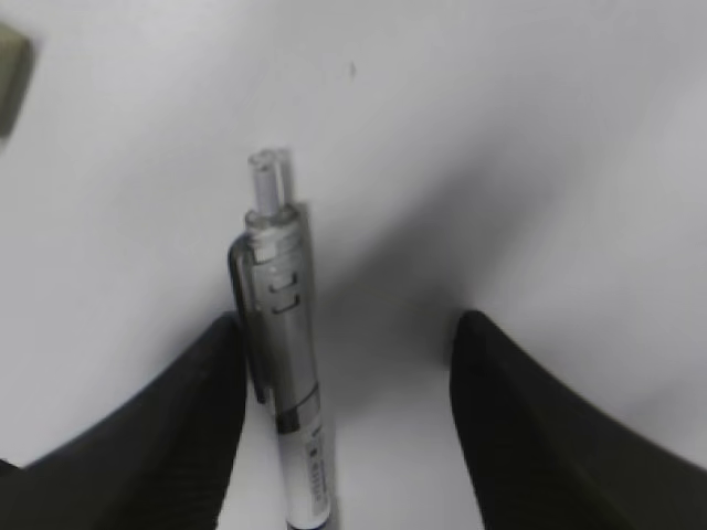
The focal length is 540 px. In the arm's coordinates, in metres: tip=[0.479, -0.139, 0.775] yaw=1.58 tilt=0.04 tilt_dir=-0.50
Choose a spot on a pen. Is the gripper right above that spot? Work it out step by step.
Pen: pixel (283, 366)
Spot straight below the gripper: (350, 351)
Offset right in the picture ≈ -0.014 m
Offset up in the picture ≈ 0.003 m
Picture right, in the arm's axes = (cos(yaw), sin(yaw)) = (cos(1.58), sin(1.58)) = (-0.009, 1.000)
Picture up, in the arm's axes = (-sin(yaw), cos(yaw)) = (-1.000, -0.009)
Move = offset right × picture right + offset up × picture up = -0.014 × (-0.009, 1.000) + 0.003 × (-1.000, -0.009) = (-0.003, -0.014) m
New position = tip + move = (0.479, -0.139) + (-0.003, -0.014) = (0.476, -0.153) m
Distance to move = √((-0.003)² + (-0.014)²) = 0.014 m
Lined up (within 0.02 m)? 0.014 < 0.02, so yes
